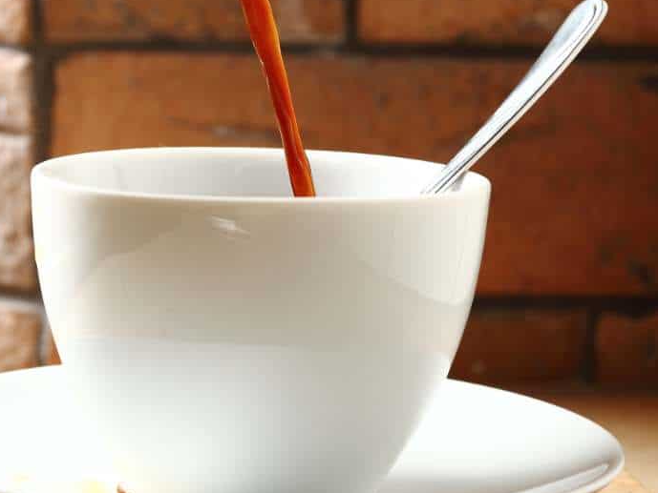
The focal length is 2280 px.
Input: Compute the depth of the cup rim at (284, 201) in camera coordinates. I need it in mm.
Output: 448 mm.
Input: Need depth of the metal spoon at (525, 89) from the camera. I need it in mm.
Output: 506 mm.
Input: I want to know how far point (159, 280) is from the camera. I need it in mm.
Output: 457 mm.
